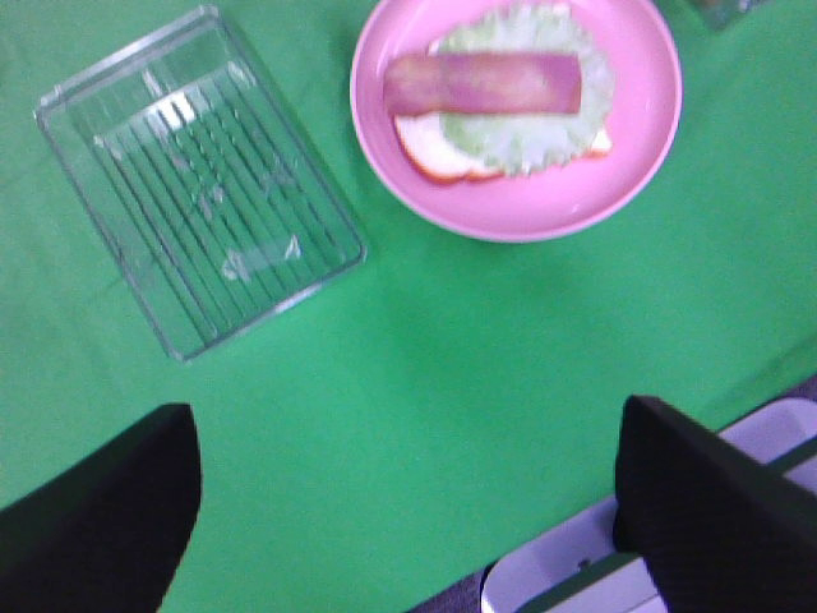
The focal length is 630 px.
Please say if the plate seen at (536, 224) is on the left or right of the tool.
right
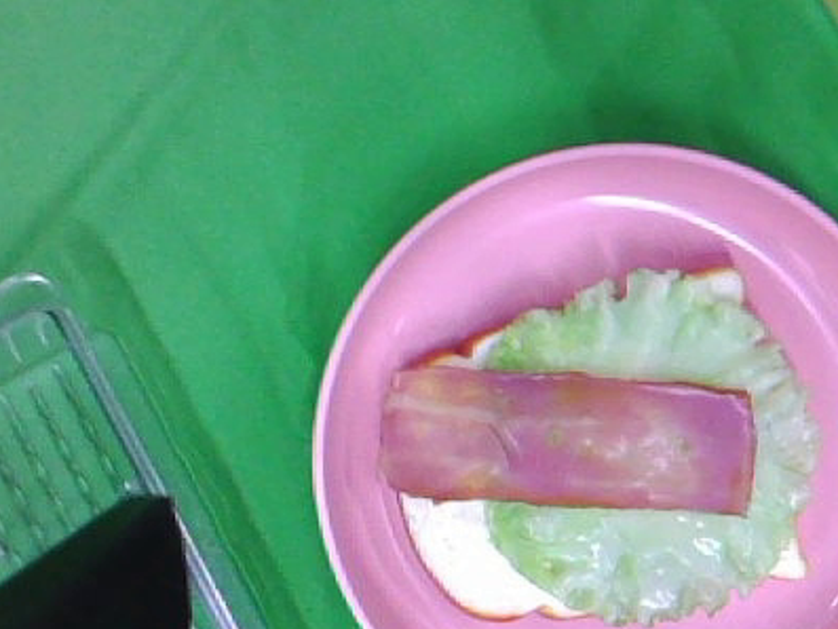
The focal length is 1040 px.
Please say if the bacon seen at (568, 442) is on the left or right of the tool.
right
